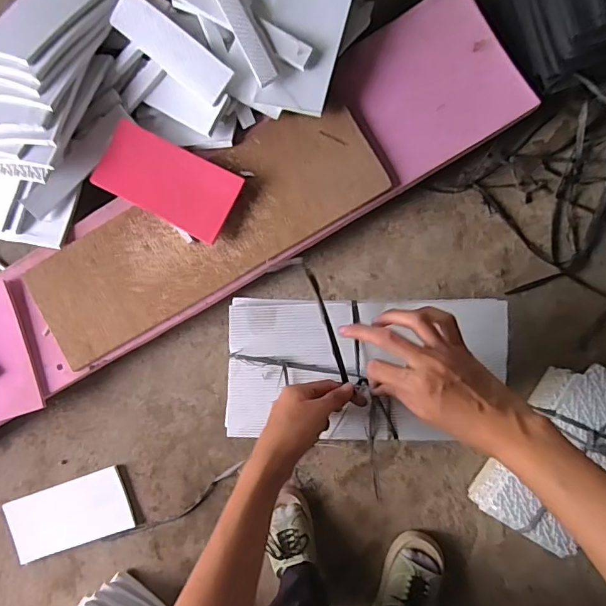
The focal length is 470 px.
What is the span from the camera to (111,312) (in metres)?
0.889

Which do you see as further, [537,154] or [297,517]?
[537,154]

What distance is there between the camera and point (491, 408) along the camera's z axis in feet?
1.223

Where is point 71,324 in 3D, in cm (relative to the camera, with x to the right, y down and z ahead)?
(-45.6, 4.3, 88.6)

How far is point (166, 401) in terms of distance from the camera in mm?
937

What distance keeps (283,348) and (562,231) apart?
70.7 cm

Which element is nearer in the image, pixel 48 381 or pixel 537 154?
pixel 48 381

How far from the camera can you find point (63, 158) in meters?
0.922

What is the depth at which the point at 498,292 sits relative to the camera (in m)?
0.975

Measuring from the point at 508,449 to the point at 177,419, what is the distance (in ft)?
2.291

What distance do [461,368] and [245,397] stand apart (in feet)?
0.693

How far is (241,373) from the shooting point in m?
0.484

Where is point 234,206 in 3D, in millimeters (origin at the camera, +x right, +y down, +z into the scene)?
(-130, -172, 893)

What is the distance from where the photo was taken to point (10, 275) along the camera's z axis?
89.2 cm

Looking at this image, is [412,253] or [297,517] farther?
[412,253]

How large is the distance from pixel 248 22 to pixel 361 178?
0.323 m

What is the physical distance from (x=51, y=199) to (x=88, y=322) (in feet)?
0.833

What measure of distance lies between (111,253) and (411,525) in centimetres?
80.0

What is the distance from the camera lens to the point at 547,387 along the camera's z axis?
35.42 inches

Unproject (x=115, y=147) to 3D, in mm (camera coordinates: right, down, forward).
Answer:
(-356, -288, 902)

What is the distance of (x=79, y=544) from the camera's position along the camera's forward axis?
0.889m
